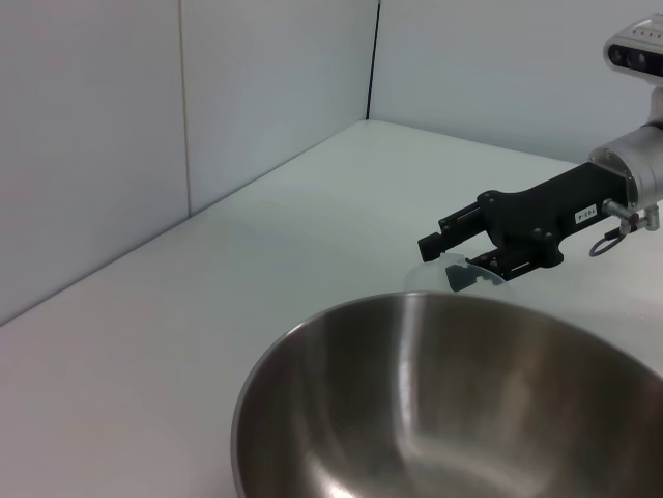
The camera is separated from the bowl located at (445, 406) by thirty-seven centimetres.
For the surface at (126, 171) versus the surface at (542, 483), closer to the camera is the surface at (542, 483).
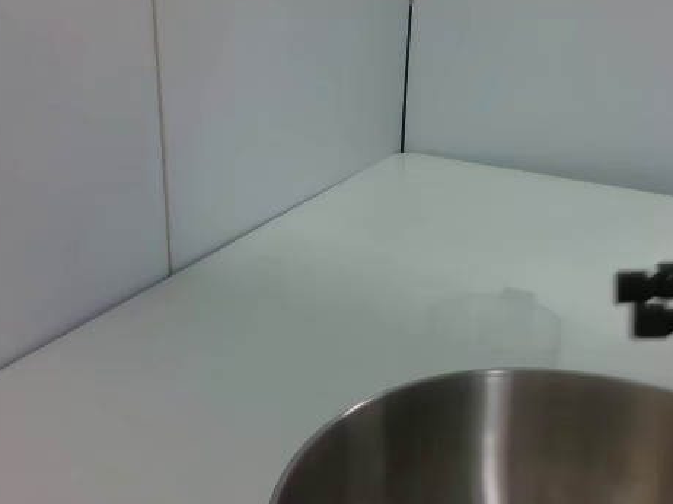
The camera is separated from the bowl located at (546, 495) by forty centimetres.
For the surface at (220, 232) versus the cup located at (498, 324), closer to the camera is the cup located at (498, 324).
